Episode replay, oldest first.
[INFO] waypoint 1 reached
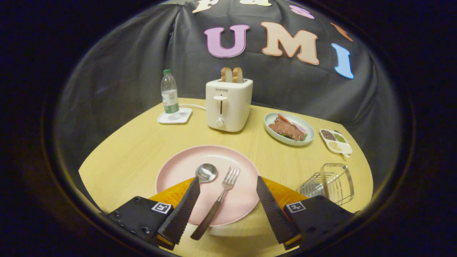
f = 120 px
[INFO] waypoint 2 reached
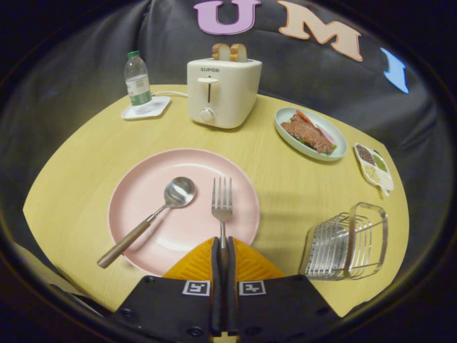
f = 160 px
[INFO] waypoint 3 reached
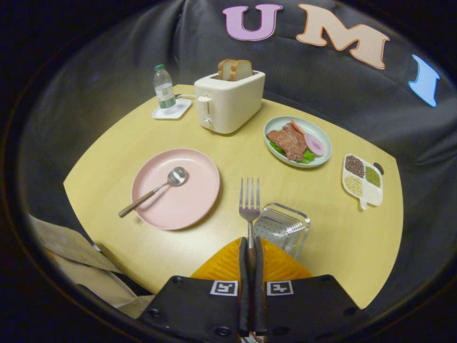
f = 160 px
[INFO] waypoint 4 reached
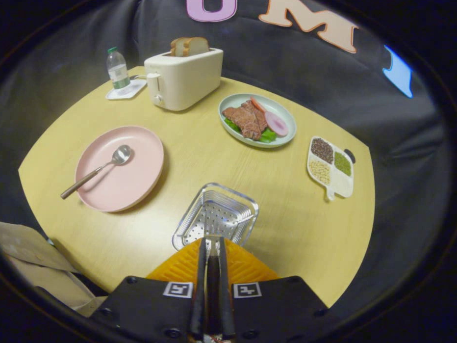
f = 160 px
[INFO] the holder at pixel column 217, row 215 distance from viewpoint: 11 inches
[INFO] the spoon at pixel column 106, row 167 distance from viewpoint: 11 inches
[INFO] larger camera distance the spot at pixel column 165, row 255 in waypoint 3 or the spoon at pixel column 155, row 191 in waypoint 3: the spoon at pixel column 155, row 191 in waypoint 3
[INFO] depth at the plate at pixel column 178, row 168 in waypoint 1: 10 inches
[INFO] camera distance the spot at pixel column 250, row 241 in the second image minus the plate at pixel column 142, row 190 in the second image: -2 inches
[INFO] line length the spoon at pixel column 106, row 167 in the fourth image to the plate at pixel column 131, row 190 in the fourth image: 4 inches
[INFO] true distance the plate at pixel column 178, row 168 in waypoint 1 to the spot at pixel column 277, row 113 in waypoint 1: 18 inches
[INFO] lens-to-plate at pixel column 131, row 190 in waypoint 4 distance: 11 inches
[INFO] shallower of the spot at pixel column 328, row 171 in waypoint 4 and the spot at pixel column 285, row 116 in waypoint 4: the spot at pixel column 328, row 171 in waypoint 4
